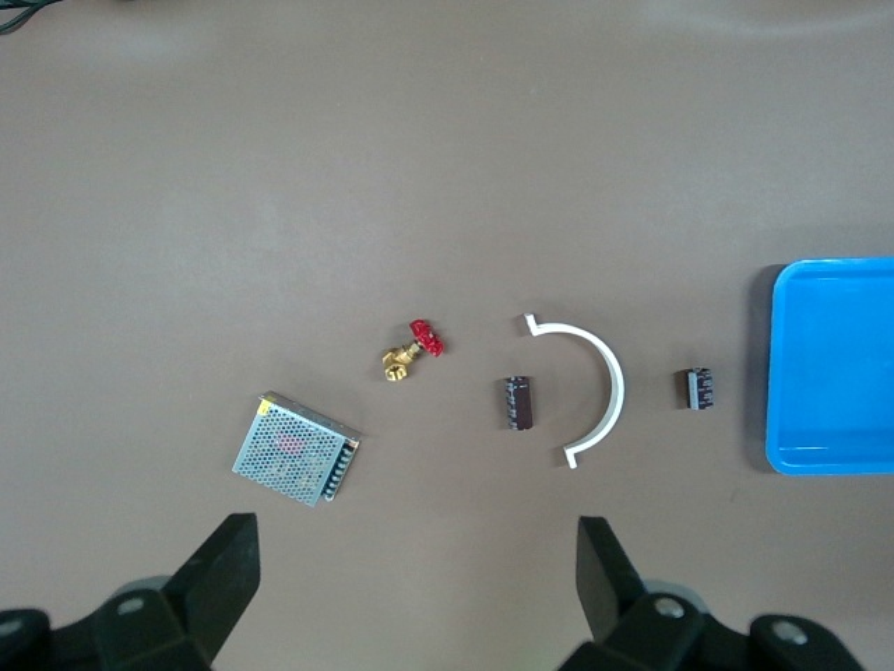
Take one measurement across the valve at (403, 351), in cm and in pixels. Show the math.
Actual size ≈ 7.4 cm
Edges: (382, 365), (433, 333)
Size in the image = √((433 − 382)² + (365 − 333)²) = 60 px
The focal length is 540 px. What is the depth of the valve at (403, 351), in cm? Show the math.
Distance from the camera = focal length × actual size ÷ size in the image = 540 × 7.4 ÷ 60 = 66.6 cm
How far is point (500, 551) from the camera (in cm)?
70.4
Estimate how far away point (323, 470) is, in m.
0.661
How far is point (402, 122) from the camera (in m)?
0.642
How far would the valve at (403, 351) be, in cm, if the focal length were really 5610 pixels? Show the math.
Distance from the camera = focal length × actual size ÷ size in the image = 5610 × 7.4 ÷ 60 = 691.9 cm
